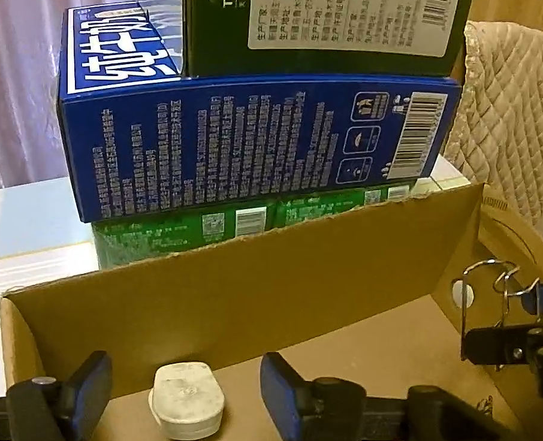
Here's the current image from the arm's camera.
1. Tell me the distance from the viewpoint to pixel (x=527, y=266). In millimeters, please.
288
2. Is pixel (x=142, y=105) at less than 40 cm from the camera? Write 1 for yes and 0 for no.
1
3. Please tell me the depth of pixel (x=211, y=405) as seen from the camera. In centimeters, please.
25
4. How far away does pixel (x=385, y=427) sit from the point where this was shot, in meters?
0.09
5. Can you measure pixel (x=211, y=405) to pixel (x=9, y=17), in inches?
45
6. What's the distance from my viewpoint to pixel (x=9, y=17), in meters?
0.94
